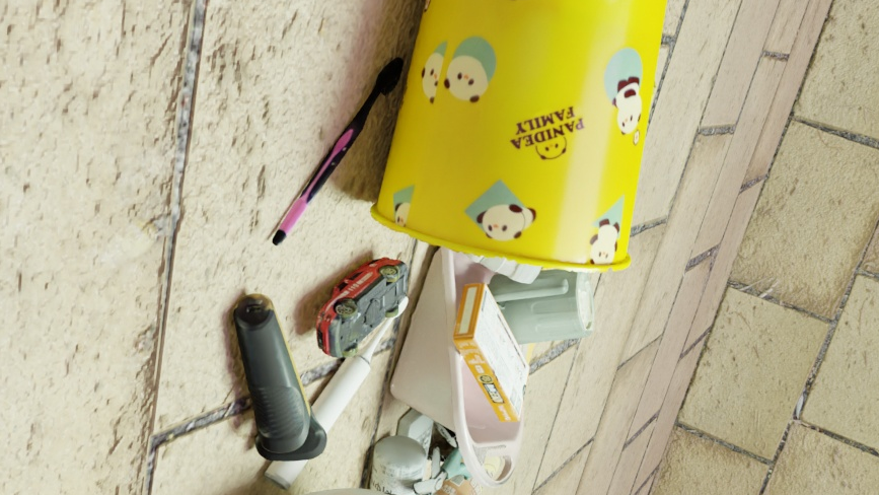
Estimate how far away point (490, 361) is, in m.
0.98
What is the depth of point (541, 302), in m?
0.98
